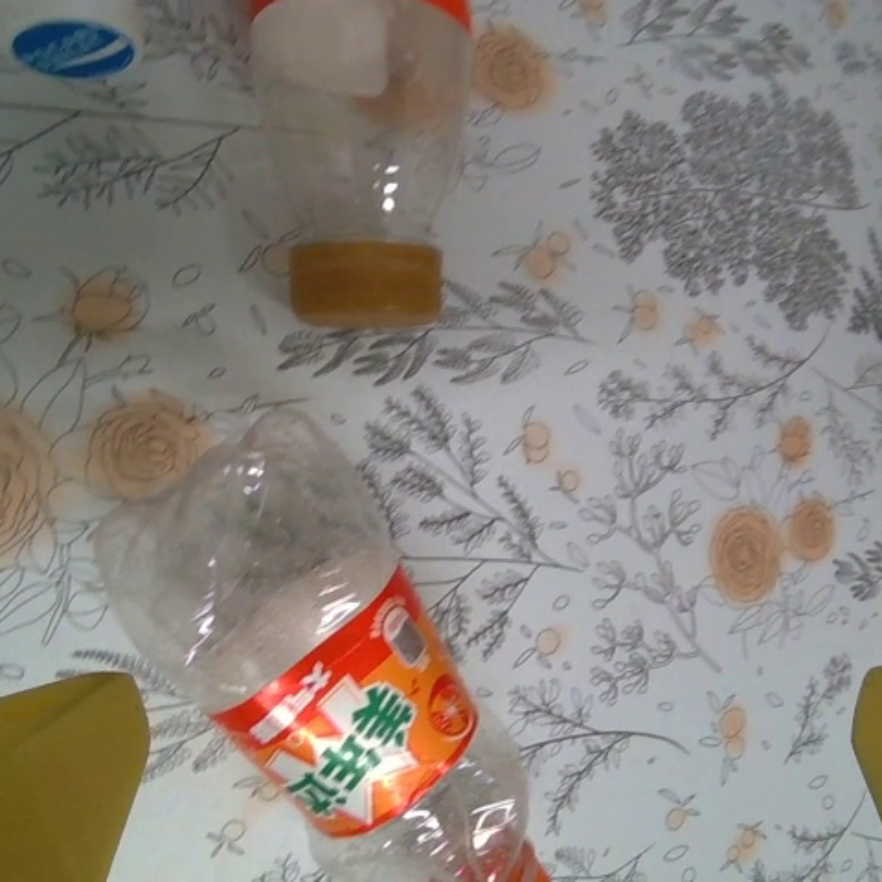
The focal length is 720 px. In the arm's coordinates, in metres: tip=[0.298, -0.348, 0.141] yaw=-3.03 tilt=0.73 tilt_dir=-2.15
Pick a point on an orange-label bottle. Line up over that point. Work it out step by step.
Orange-label bottle: pixel (324, 645)
Where the gripper would land: (341, 631)
Error right in the image ≈ -0.003 m
Error up in the image ≈ -0.004 m
Image right, in the arm's axes = (cos(yaw), sin(yaw)) = (cos(-3.03), sin(-3.03)) = (-0.994, -0.111)
Image up, in the arm's axes = (-sin(yaw), cos(yaw)) = (0.111, -0.994)
Move = error right * image right + error up * image up = -0.003 * (-0.994, -0.111) + (-0.004) * (0.111, -0.994) = (0.003, 0.004) m
Goal = tip + move = (0.298, -0.348) + (0.003, 0.004) = (0.301, -0.344) m
Length of the move = sqrt(0.003^2 + 0.004^2) = 0.005 m
Already lined up (within 0.02 m)? 0.005 < 0.02, so yes
